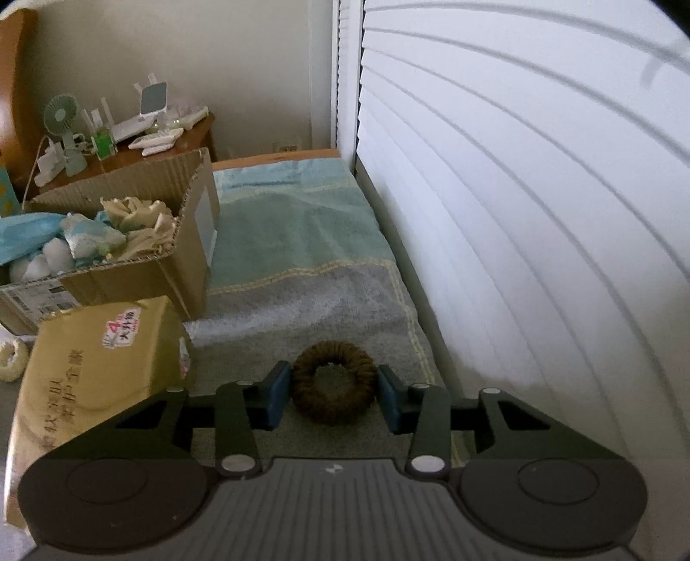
Input: distance camera pixel [398, 58]
Report lengths in mm. No need to be exact.
Output: 214 mm
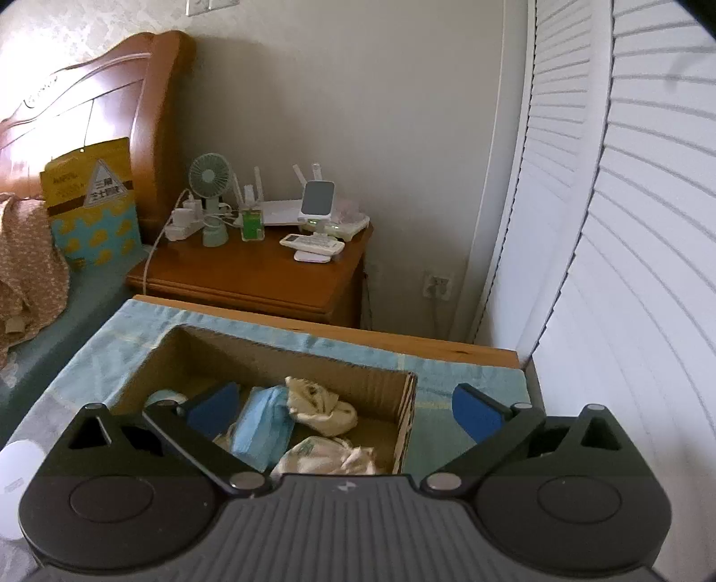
Input: distance camera pixel [527, 442]
Report lengths in mm. No need to be exact.
Output: 68 mm
